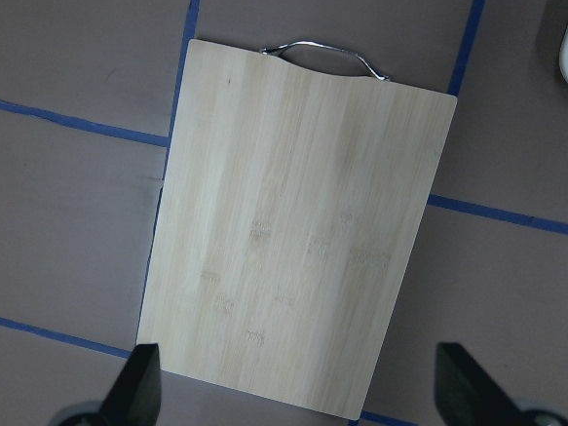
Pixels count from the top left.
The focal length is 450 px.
Q: What's the depth of the wooden cutting board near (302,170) in this frame? Measure in centimetres. Tell me briefly.
A: Around 42 cm.
Q: what correction lines the end effector up with the wooden cutting board? horizontal and vertical
Measure in centimetres. Tell me briefly.
A: Translate 3 cm right and 5 cm up.
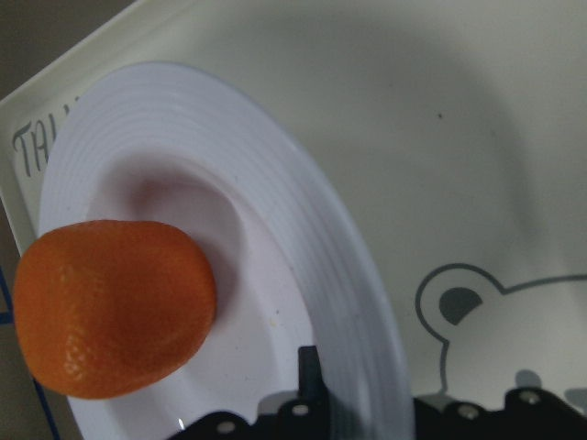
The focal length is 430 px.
Q: What's the depth of the plate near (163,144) in this frame? Measure in centimetres. Tell me briefly.
A: Around 15 cm.
Q: what correction lines the end effector up with the orange? horizontal and vertical
Measure in centimetres. Tell me briefly.
A: Translate 7 cm left and 3 cm up.
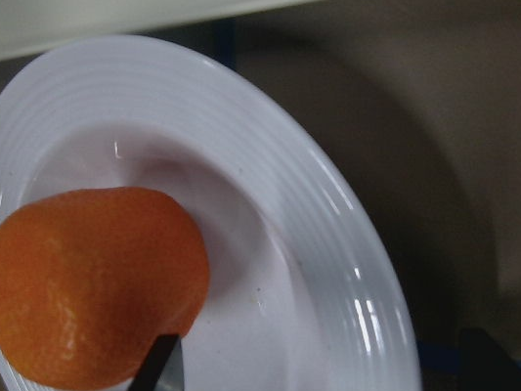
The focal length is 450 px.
Q: What's the depth of the plate near (300,328) in this frame? Measure in centimetres. Tell me briefly.
A: Around 17 cm.
Q: what correction lines the end effector up with the orange? horizontal and vertical
Measure in centimetres. Tell me briefly.
A: Translate 7 cm left and 3 cm up.
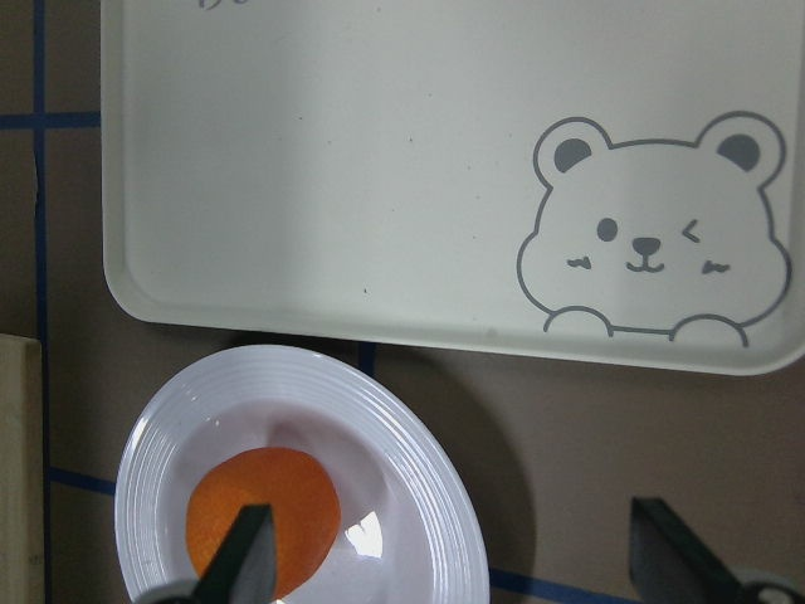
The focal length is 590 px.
Q: What's the depth of the wooden cutting board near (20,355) in this frame? Measure in centimetres. Tell me briefly.
A: Around 39 cm.
Q: what correction lines the end effector up with the tray near (557,179)? horizontal and vertical
Measure in centimetres. Tell me briefly.
A: Translate 6 cm right and 10 cm up.
